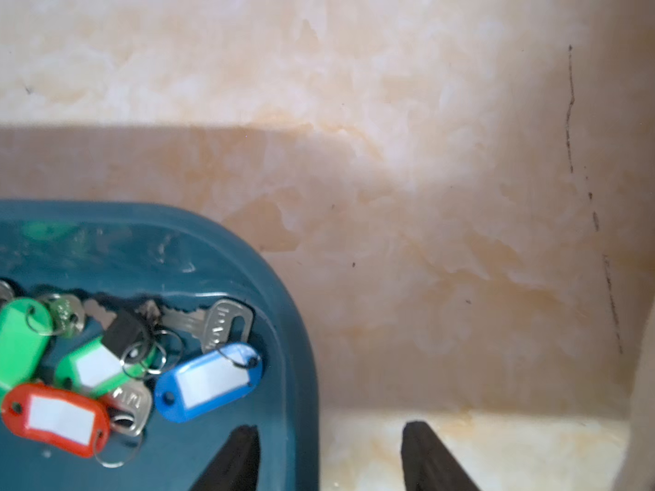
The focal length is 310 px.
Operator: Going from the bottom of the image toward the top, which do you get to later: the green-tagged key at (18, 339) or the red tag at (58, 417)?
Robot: the green-tagged key
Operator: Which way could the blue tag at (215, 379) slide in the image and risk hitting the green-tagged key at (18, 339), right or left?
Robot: left
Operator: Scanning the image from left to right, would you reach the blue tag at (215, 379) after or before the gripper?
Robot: before
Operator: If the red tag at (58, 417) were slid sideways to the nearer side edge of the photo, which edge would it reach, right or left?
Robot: left
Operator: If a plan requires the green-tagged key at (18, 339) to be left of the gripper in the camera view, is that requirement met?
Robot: yes
